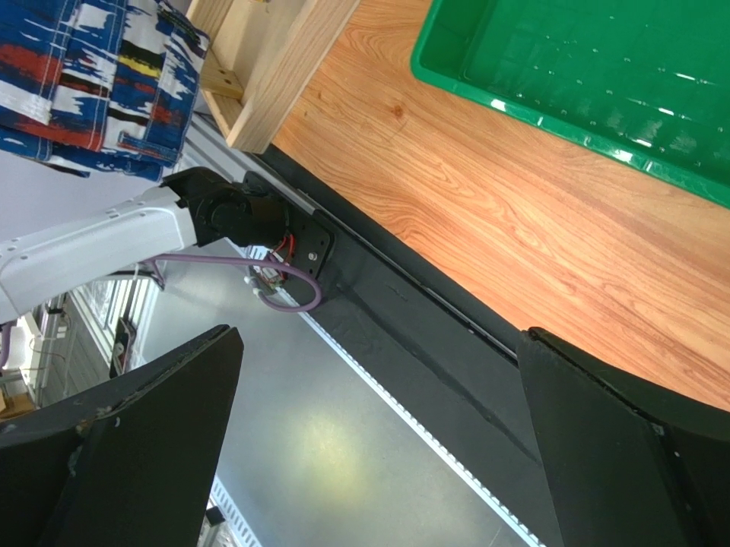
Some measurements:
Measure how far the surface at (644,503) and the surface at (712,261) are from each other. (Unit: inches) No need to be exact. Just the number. 13
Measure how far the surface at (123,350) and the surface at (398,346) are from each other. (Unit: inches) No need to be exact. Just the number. 29
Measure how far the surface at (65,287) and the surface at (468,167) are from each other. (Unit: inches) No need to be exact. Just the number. 16
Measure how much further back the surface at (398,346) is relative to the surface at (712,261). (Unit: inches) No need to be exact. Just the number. 8
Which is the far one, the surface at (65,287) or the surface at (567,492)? surface at (65,287)
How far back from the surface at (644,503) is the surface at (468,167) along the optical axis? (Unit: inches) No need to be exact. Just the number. 16
